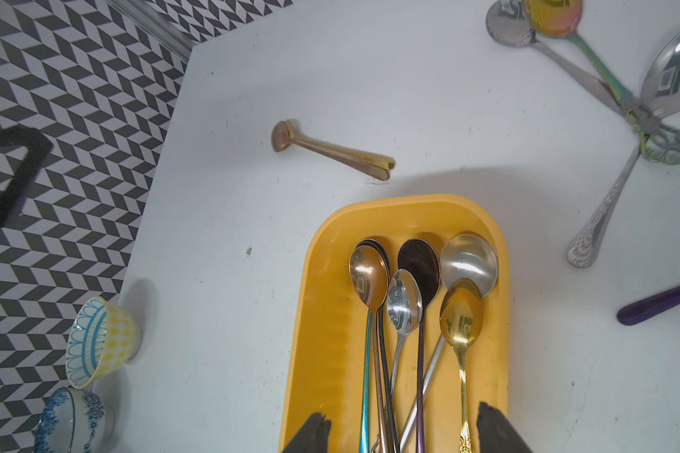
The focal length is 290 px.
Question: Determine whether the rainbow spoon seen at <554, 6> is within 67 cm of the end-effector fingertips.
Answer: yes

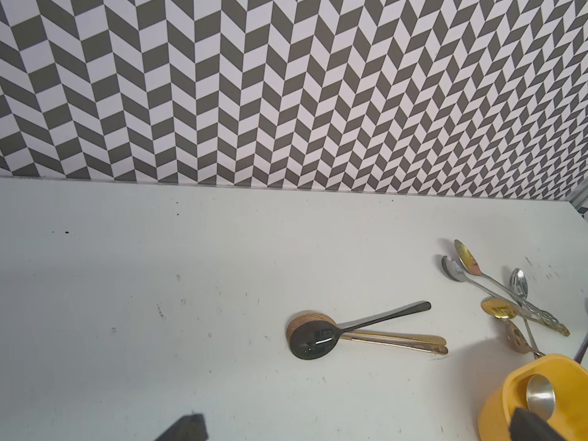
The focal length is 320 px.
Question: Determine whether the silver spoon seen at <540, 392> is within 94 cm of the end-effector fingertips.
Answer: yes

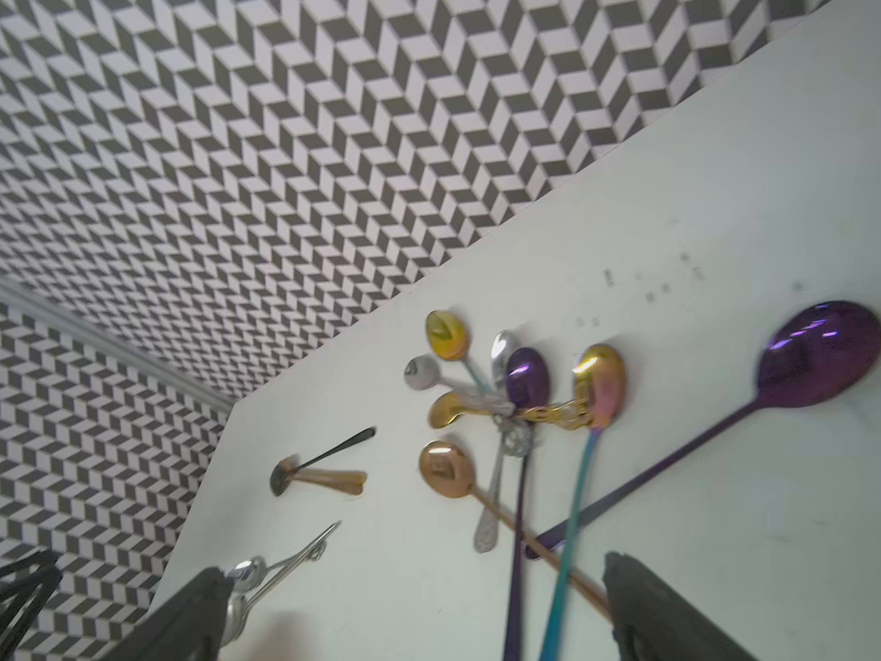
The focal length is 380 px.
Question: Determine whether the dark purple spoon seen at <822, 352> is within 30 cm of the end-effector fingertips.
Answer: yes

